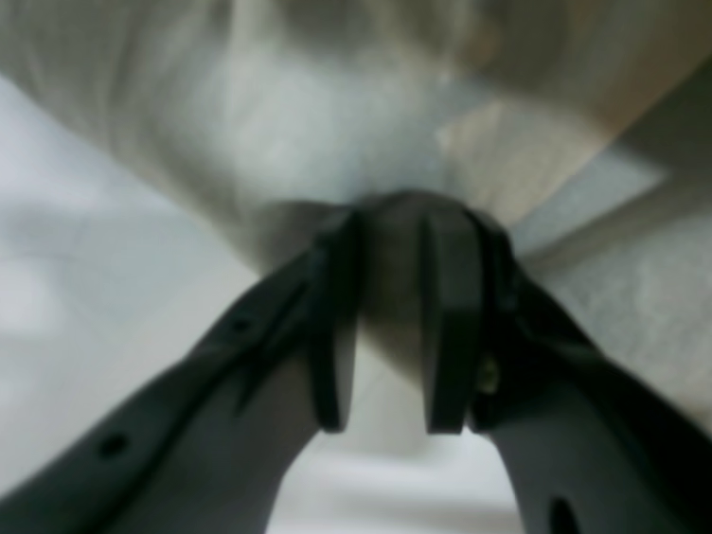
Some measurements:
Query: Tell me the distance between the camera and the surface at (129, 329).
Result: Approximately 0.127 m.
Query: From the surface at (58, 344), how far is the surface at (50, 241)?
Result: Approximately 0.025 m.
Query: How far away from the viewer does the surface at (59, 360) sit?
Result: Approximately 0.130 m.
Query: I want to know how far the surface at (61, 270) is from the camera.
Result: Approximately 0.124 m.
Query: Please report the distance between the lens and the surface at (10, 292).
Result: Approximately 0.125 m.
